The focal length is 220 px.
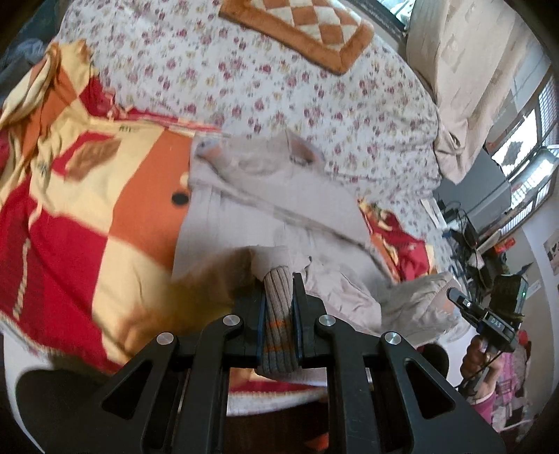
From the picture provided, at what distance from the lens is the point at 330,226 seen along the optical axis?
413 mm

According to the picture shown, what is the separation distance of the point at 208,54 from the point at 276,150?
1.052 feet

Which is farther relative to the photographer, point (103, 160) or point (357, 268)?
point (357, 268)

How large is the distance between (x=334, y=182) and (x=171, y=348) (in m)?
0.545

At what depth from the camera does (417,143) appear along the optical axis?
26.05 inches

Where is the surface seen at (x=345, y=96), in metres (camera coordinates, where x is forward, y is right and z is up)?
(0.531, 0.206, 0.395)

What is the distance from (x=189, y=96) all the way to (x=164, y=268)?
1.358 feet

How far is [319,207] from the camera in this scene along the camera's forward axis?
423 mm

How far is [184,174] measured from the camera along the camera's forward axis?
1.104ft

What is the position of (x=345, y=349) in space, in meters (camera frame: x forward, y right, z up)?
(0.062, 0.023, -0.040)

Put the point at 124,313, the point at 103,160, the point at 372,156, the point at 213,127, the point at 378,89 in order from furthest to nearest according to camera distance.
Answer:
the point at 372,156, the point at 378,89, the point at 213,127, the point at 103,160, the point at 124,313

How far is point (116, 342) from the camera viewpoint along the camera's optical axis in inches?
6.04

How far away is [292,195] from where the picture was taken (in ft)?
1.324

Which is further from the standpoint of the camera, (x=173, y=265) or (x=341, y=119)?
(x=341, y=119)

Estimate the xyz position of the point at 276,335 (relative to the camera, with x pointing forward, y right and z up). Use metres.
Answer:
(0.087, 0.000, -0.047)

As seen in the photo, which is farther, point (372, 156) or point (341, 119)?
point (372, 156)

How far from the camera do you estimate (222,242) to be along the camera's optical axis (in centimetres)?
27.2

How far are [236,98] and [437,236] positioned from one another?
843 millimetres

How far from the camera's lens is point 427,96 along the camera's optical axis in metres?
0.561

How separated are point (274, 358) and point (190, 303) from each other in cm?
17.3

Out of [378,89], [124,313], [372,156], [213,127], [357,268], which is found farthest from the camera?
[372,156]

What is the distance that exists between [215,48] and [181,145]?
0.944 ft

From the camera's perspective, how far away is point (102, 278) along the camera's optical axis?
0.587ft
